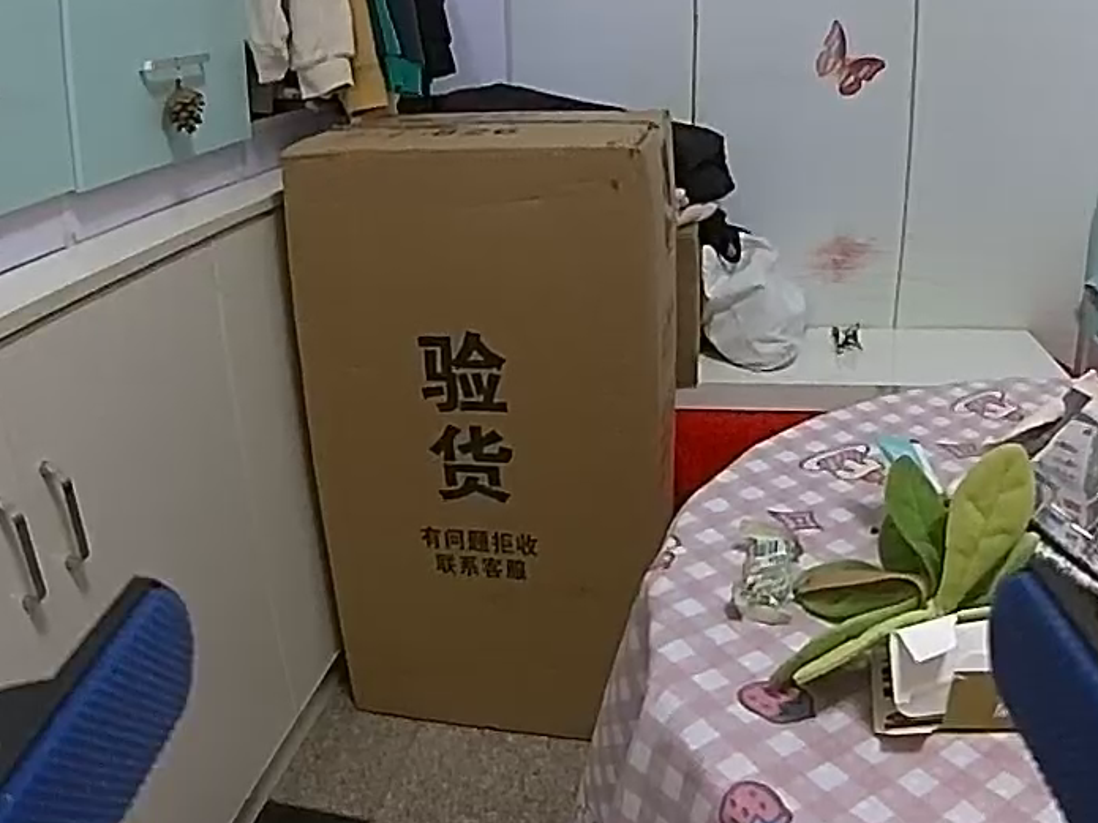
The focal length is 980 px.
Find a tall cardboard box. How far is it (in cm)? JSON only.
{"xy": [477, 274], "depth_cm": 110.2}
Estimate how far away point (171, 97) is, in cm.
102.9
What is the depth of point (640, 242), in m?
1.066
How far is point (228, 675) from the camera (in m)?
1.027
